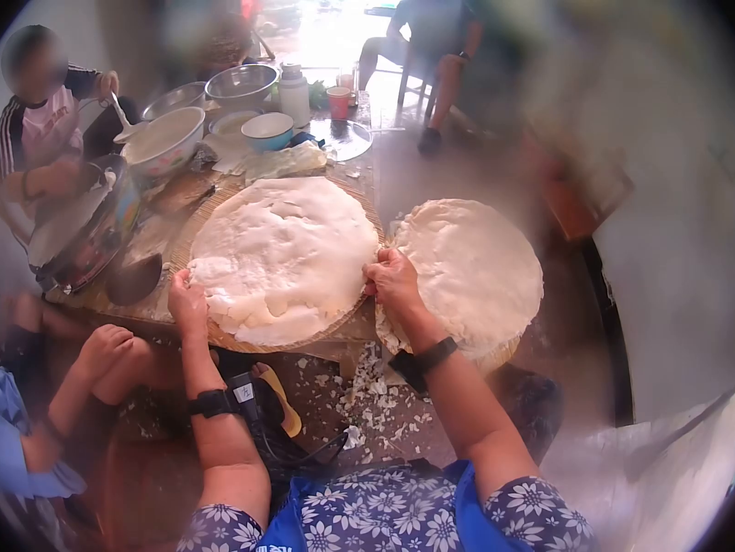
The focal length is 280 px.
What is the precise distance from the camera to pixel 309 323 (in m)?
0.42

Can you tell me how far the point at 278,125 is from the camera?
24.45 inches

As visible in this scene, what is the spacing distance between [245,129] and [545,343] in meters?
1.29

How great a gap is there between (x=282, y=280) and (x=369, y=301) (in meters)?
0.15

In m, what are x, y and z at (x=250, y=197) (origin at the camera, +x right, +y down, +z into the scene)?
(-0.242, -0.163, 0.532)

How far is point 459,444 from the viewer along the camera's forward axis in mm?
305

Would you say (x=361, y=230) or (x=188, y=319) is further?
(x=361, y=230)

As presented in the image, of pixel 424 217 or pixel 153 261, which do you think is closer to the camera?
pixel 153 261

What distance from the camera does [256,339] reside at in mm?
406

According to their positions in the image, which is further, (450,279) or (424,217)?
(424,217)

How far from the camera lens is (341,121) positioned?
770 millimetres

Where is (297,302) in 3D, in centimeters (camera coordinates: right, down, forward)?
(-11.1, 4.3, 43.7)

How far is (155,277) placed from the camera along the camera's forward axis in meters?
0.44

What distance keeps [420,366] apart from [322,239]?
0.879ft

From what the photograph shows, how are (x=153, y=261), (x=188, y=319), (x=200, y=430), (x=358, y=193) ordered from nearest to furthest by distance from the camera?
(x=200, y=430) < (x=188, y=319) < (x=153, y=261) < (x=358, y=193)

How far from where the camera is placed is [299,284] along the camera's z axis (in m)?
0.45

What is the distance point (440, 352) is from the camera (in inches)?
13.93

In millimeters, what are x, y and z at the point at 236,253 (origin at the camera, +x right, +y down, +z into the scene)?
(-241, -42, 478)

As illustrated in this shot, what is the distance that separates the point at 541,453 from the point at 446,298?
369mm

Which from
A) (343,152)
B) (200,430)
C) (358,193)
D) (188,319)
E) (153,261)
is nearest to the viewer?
(200,430)

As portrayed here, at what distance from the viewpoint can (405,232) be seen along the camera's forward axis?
59.7cm

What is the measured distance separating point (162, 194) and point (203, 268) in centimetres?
31.3

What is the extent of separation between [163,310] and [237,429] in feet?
0.92
